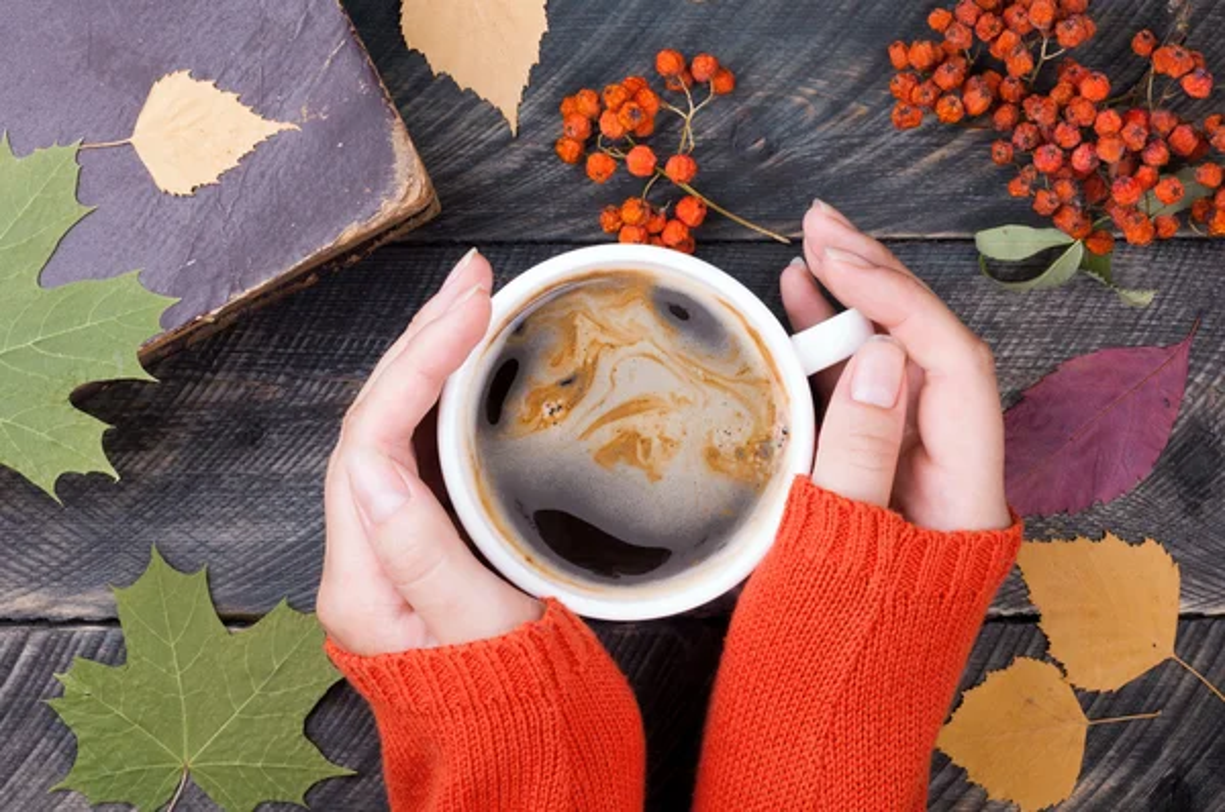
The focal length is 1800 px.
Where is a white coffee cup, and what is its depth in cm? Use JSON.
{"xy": [770, 498], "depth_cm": 49.6}
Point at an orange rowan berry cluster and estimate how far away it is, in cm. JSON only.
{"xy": [642, 160], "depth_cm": 51.8}
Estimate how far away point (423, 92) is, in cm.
53.3
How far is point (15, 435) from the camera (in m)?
0.498
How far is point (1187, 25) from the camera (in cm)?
53.0
